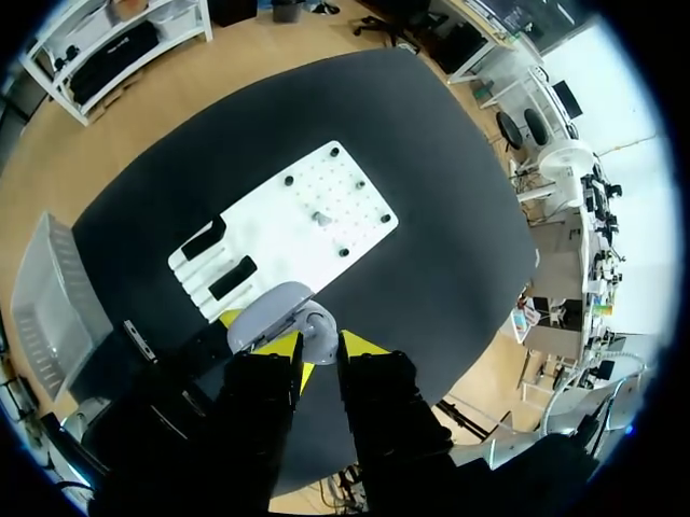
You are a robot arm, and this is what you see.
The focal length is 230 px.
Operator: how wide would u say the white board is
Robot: 6 in
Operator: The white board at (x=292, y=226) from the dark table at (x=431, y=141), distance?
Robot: 12 in
